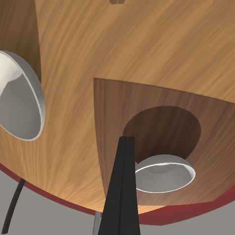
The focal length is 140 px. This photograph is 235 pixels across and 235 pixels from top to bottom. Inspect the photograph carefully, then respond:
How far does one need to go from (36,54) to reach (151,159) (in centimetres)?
21.6

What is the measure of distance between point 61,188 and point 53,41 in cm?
43.9

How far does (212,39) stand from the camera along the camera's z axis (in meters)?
0.101

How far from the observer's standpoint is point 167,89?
14.7cm

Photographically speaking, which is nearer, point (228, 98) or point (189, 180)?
point (228, 98)

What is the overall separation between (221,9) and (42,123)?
236 mm

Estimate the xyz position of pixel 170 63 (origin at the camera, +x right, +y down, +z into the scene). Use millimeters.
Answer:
(54, -58, 129)

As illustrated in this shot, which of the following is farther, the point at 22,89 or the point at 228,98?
the point at 22,89

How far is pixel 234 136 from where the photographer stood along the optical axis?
0.562 feet

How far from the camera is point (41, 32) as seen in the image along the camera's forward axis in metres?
0.126

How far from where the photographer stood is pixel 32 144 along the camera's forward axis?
263mm

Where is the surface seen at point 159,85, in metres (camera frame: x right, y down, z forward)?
(0.046, -0.037, 0.146)

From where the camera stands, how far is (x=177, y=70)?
0.431 feet

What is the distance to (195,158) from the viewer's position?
0.704ft

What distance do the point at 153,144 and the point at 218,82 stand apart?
131 millimetres

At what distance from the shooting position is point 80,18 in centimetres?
11.4

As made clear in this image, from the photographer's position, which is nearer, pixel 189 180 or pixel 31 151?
pixel 189 180

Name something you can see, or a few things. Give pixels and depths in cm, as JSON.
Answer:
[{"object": "bowl", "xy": [13, 94], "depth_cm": 18.3}]
